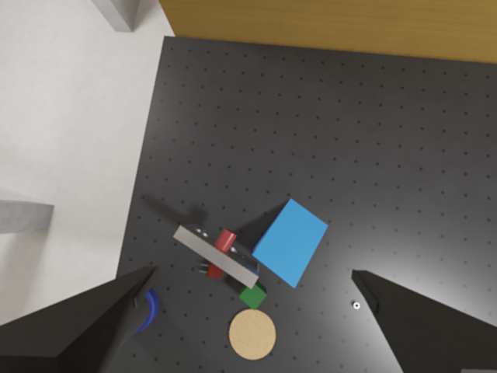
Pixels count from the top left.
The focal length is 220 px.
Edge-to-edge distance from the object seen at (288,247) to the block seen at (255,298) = 40 mm
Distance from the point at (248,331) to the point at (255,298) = 79 mm
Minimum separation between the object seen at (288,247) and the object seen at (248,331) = 81 mm
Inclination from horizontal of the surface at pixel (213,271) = 1°
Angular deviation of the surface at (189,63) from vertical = 90°
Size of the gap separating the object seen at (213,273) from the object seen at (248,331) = 77 mm
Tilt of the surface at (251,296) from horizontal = 0°
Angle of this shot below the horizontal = 82°
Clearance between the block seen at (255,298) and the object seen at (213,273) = 46 mm
